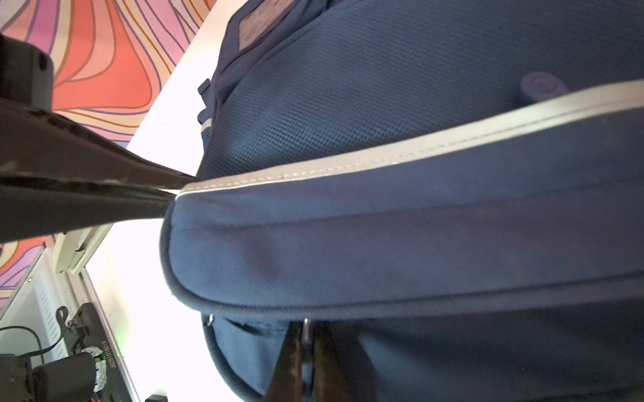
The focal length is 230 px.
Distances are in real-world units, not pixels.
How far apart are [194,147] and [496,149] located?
0.375 meters

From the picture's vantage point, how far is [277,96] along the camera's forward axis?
0.123 metres

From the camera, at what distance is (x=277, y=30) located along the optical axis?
162 millimetres

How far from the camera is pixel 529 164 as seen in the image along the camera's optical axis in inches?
2.44

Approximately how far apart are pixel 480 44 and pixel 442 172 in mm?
55

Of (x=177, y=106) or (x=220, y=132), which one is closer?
(x=220, y=132)

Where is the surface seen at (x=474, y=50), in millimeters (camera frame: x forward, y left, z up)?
(85, -62, 53)

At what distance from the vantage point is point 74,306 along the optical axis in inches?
14.98

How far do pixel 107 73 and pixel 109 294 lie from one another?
357 millimetres

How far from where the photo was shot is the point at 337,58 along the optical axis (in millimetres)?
113

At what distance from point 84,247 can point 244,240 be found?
484 mm

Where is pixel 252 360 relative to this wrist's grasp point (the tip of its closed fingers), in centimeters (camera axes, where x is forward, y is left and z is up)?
(0.5, 2.4, -1.6)

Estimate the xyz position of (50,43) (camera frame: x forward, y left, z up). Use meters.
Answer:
(0.336, 0.388, 0.220)

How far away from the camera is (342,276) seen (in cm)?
7.4

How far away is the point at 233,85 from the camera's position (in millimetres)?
165

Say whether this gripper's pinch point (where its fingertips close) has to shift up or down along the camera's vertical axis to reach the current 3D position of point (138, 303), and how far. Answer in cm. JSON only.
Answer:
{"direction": "down", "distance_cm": 9.5}

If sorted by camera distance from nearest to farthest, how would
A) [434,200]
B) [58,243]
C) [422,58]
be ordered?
[434,200] → [422,58] → [58,243]

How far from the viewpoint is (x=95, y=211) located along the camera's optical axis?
0.298ft

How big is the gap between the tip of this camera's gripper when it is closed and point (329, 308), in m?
0.029

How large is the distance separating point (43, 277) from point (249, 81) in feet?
1.894

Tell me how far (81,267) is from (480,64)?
587 mm

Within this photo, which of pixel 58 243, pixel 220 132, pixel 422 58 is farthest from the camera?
pixel 58 243

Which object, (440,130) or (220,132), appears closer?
(440,130)

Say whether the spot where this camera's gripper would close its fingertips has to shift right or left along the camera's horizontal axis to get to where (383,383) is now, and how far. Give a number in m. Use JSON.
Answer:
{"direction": "right", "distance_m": 0.027}

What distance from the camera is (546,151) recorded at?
0.061 metres

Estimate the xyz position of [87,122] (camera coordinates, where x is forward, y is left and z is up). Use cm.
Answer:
(41.4, 41.0, 13.4)

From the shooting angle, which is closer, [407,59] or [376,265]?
[376,265]
